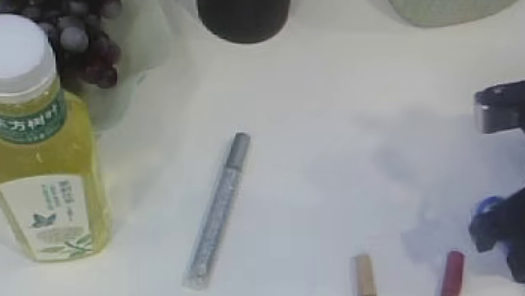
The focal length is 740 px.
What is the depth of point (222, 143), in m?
0.579
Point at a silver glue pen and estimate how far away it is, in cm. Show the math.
Location: (209, 241)
Opposite edges: (194, 288), (244, 133)
Apparent span = √((244 - 194)² + (288 - 133)²) = 163 px
Physical span ≈ 12.8 cm
Distance from the camera = focal length · physical span / apparent span = 740 · 12.8 / 163 = 58.1 cm
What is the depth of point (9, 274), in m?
0.508
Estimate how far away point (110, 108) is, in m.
0.540
